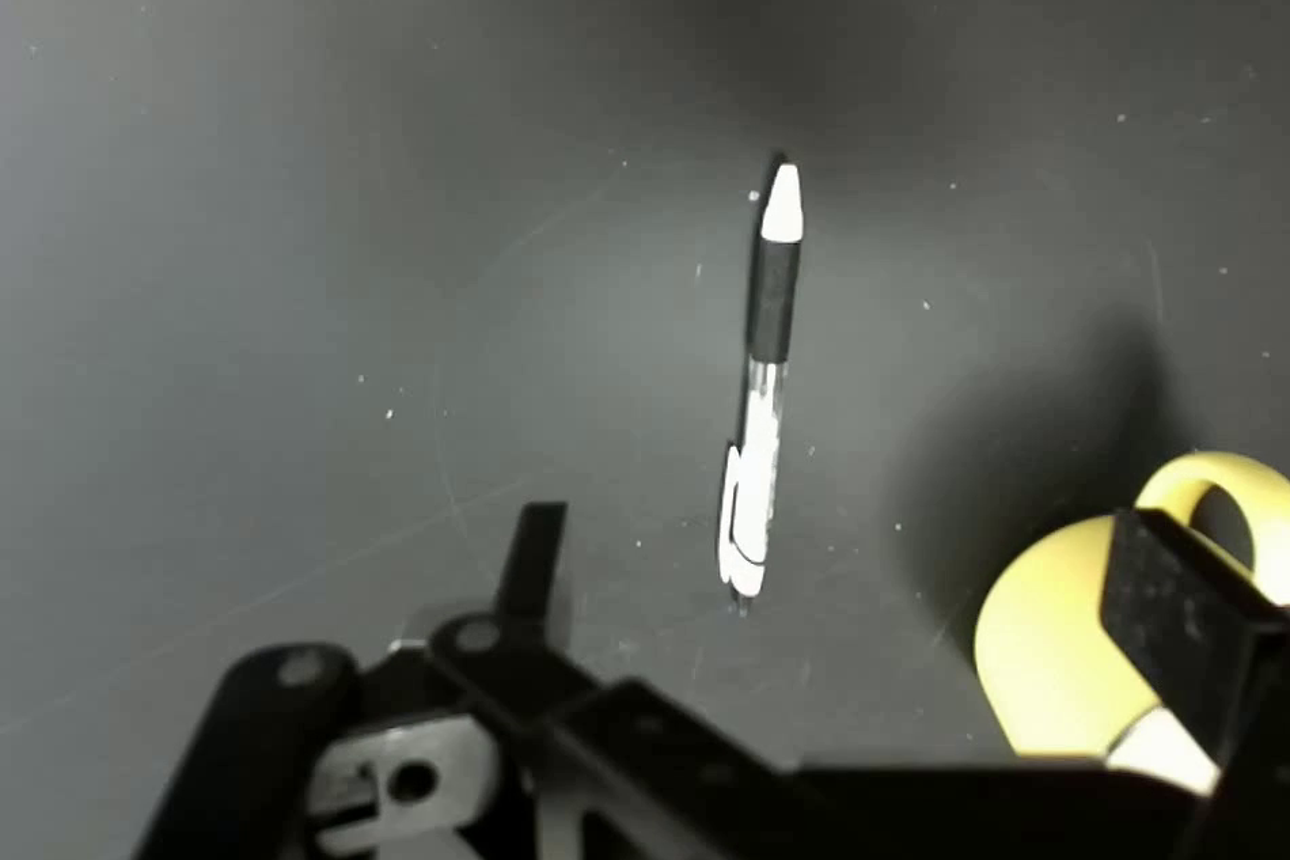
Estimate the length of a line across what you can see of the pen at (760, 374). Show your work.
Physical size ≈ 14.1 cm
Edge pixels: (736, 607), (783, 161)
Apparent size = √((783 − 736)² + (607 − 161)²) = 448 px
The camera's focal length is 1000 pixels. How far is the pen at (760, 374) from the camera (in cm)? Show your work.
Depth = focal length × physical size / apparent size = 1000 × 14.1 / 448 = 31.5 cm
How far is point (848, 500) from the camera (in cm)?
31.1
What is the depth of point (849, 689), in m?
0.340
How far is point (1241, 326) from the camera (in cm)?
29.5
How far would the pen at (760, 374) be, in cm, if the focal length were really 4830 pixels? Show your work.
Depth = focal length × physical size / apparent size = 4830 × 14.1 / 448 = 152.0 cm
